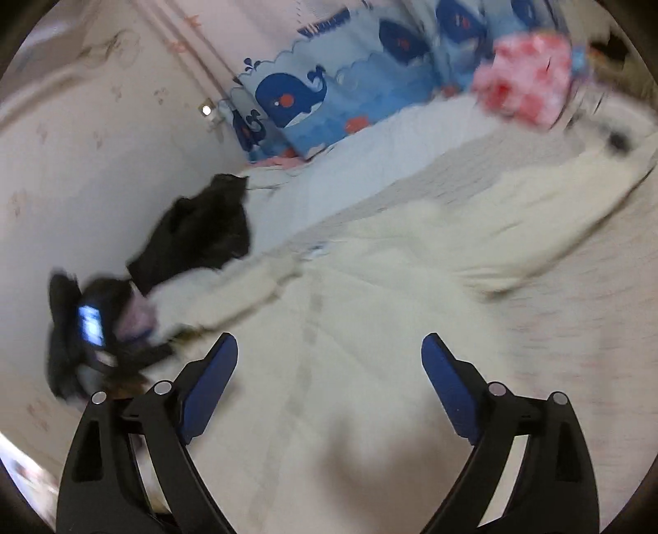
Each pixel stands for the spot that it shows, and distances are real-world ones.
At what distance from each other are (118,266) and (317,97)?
101.6cm

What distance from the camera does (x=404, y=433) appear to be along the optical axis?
18.9 cm

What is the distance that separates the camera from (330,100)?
75.8 centimetres

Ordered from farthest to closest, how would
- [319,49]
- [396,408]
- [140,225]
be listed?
[140,225], [319,49], [396,408]

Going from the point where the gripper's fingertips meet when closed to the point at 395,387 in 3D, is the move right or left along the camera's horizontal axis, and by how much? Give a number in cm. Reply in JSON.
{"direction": "right", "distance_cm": 6.6}

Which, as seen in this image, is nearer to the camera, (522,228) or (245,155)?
(522,228)

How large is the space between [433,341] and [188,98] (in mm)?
1362

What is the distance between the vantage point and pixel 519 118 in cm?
35.8

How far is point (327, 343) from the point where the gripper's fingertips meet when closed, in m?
0.20

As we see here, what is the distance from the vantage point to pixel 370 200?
550 millimetres

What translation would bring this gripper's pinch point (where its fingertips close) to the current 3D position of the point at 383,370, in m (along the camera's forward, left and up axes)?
(0.119, -0.058, -0.073)

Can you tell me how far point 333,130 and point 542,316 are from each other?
0.87 meters

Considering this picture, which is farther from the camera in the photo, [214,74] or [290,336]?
[214,74]

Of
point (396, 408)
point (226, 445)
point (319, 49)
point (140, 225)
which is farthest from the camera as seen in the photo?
point (140, 225)

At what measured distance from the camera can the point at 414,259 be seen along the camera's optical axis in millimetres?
323

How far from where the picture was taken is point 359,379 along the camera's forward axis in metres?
0.26

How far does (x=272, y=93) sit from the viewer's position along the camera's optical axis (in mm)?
751

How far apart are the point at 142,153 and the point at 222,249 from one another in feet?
2.56

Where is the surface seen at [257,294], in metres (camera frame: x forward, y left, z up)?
(0.500, 0.144, -0.056)

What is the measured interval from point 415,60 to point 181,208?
987 millimetres

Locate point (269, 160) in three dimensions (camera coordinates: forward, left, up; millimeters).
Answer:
(954, 242, 436)

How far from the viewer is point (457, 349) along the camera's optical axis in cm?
22.1

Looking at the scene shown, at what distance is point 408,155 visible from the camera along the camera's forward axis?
55.1cm

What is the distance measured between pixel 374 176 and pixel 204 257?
0.58m

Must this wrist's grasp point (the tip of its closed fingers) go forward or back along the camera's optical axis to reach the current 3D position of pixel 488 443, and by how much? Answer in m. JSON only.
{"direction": "back", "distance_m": 0.084}

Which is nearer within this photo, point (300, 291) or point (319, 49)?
point (300, 291)

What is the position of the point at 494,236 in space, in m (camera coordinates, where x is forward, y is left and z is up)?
(0.255, -0.200, 0.037)
